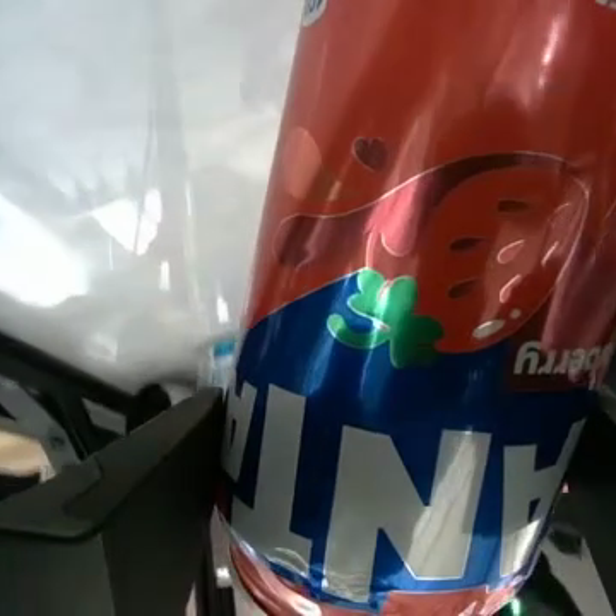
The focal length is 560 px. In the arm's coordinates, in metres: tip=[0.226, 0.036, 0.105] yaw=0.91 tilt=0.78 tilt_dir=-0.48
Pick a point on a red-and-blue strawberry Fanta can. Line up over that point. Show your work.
Red-and-blue strawberry Fanta can: pixel (440, 325)
Where the gripper would land: (288, 25)
Error right in the image ≈ 0.005 m
Error up in the image ≈ 0.044 m, after correcting for the viewing angle (in raw pixels, the point is below the landing spot)
Image right, in the arm's axes = (cos(yaw), sin(yaw)) = (cos(0.91), sin(0.91)) = (0.614, 0.790)
Image up, in the arm's axes = (-sin(yaw), cos(yaw)) = (-0.790, 0.614)
Move = error right × image right + error up × image up = 0.005 × (0.614, 0.790) + 0.044 × (-0.790, 0.614) = (-0.032, 0.031) m
New position = tip + move = (0.226, 0.036) + (-0.032, 0.031) = (0.194, 0.067) m
Distance to move = √((-0.032)² + 0.031²) = 0.045 m
Lined up before moving (within 0.02 m)? 0.045 ≥ 0.02, so no
